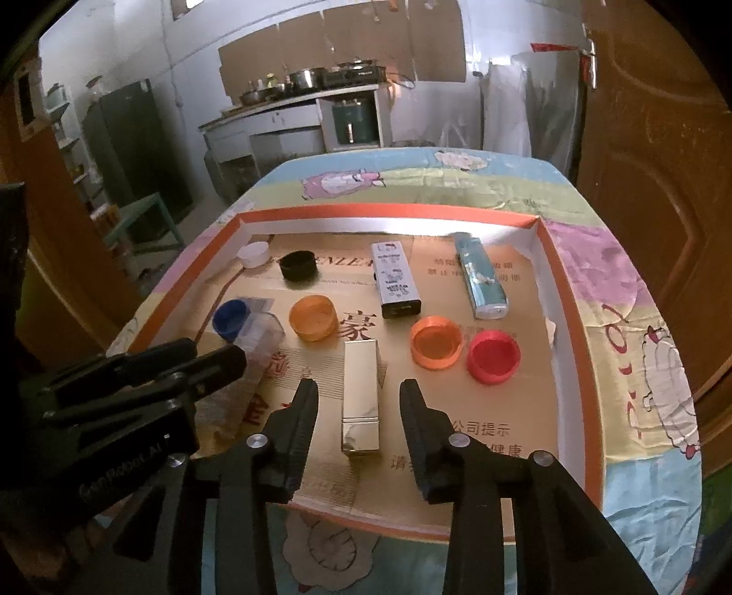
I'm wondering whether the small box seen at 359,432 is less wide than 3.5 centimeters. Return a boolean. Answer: True
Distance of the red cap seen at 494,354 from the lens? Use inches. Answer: Roughly 5.6 inches from the viewpoint.
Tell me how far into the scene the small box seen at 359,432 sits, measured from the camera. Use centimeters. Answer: Somewhere near 12.1 centimeters.
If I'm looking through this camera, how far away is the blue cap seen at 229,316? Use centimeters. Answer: Approximately 18.4 centimeters.
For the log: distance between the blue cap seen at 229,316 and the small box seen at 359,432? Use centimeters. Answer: It's about 12.3 centimeters.
